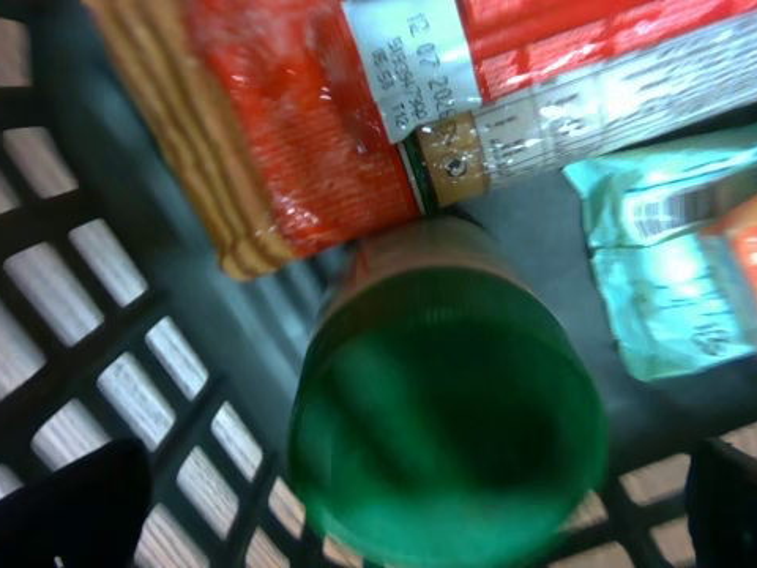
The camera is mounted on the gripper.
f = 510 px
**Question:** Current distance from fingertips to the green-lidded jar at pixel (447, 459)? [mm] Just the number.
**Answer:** 8

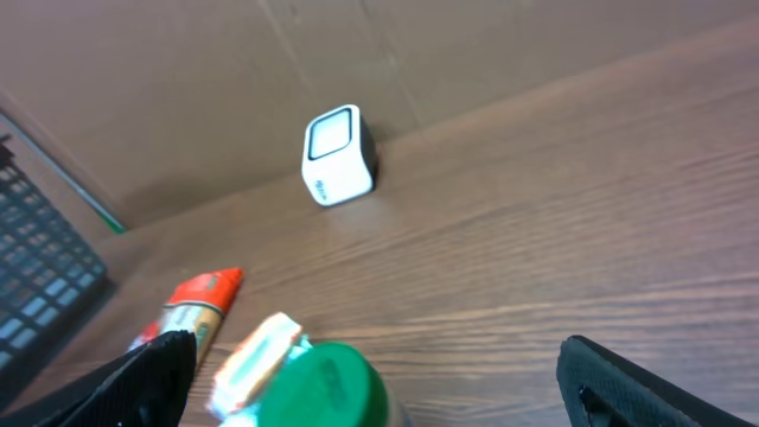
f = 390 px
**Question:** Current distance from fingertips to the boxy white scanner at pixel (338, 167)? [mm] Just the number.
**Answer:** 421

